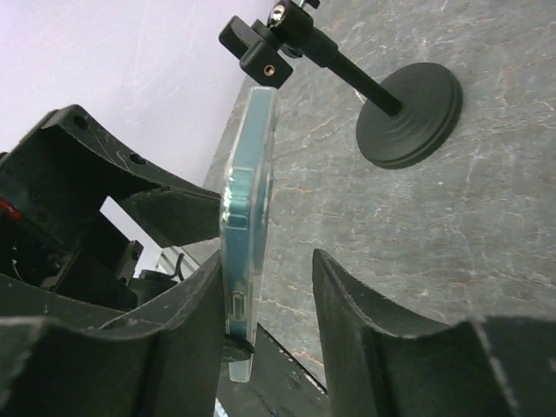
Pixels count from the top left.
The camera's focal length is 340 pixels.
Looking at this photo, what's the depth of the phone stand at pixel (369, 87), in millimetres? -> 305 mm
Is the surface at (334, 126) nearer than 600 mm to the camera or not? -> Yes
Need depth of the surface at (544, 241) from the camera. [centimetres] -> 22.6 cm
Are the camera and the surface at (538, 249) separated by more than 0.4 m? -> No
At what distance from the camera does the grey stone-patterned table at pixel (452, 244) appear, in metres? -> 0.274 m
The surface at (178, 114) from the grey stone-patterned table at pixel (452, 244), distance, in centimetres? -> 62.4 cm
